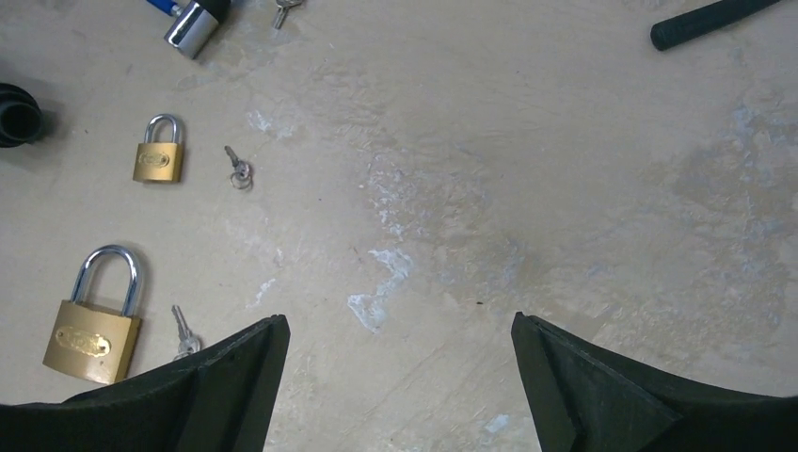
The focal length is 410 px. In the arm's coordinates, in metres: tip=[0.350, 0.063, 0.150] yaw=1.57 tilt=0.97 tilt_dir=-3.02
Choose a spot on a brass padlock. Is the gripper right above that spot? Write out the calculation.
Brass padlock: pixel (92, 338)
Going straight down, the gripper lands at: (435, 327)
Offset right in the picture ≈ -0.257 m
Offset up in the picture ≈ -0.007 m
Picture right, in the arm's axes = (cos(yaw), sin(yaw)) = (cos(1.57), sin(1.57)) = (0.001, 1.000)
Picture up, in the arm's axes = (-sin(yaw), cos(yaw)) = (-1.000, 0.001)
Move = offset right × picture right + offset up × picture up = -0.257 × (0.001, 1.000) + (-0.007) × (-1.000, 0.001) = (0.007, -0.257) m
Goal = tip + move = (0.350, 0.063) + (0.007, -0.257) = (0.357, -0.194) m
Length of the move = √(0.007² + (-0.257)²) = 0.257 m
Lined up (within 0.02 m)? 0.257 ≥ 0.02, so no
